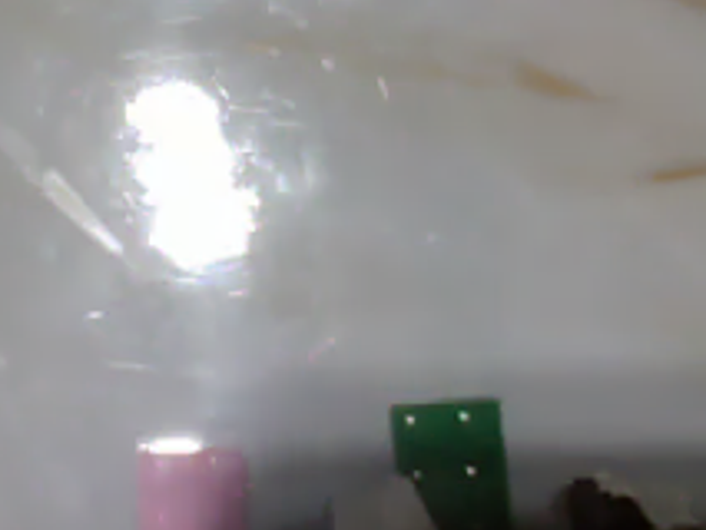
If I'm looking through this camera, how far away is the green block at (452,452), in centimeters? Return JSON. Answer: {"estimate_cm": 22.7}
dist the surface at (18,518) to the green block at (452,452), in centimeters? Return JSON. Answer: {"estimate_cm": 6.6}
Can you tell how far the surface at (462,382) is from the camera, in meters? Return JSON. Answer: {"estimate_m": 0.232}
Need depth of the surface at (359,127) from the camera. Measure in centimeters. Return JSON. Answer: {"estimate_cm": 23.3}
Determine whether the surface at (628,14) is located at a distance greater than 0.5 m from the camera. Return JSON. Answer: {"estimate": false}
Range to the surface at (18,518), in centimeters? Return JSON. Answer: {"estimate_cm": 22.5}
